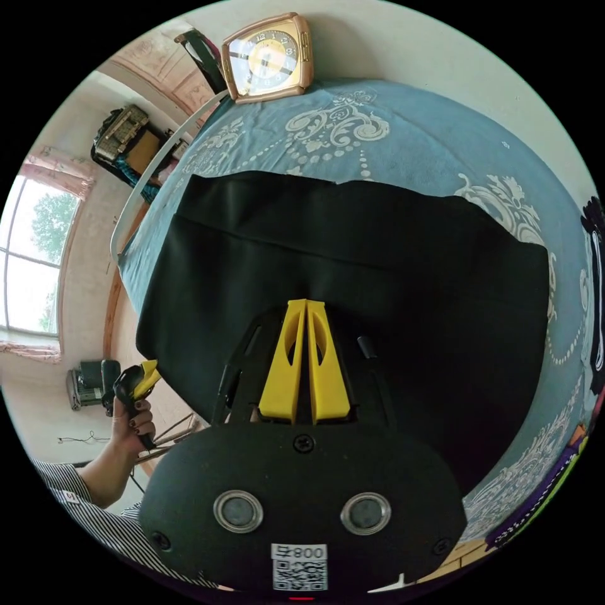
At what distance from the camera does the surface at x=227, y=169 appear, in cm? The camera is 41.6 centimeters from the surface at x=227, y=169.
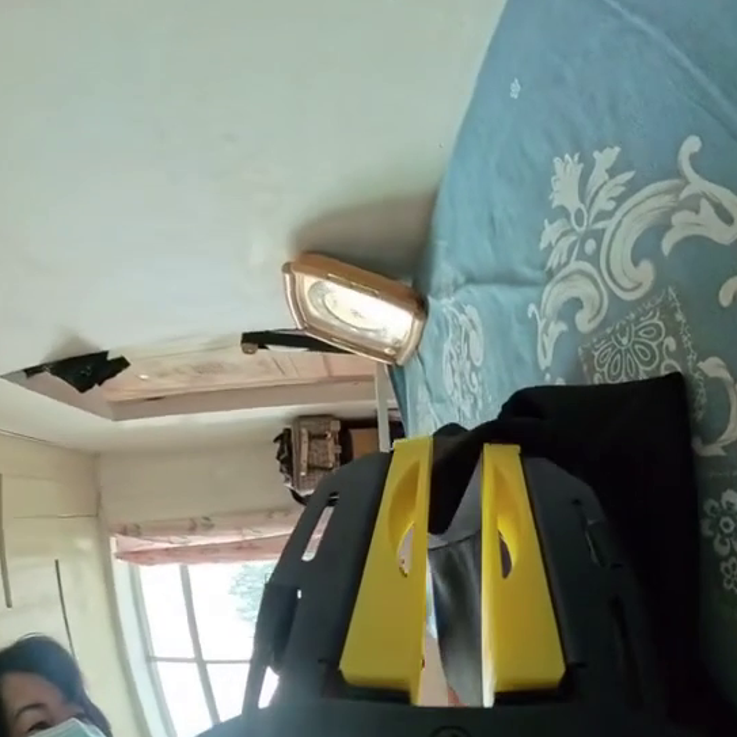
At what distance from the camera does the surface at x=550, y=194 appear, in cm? The camera is 41.6 centimeters from the surface at x=550, y=194.
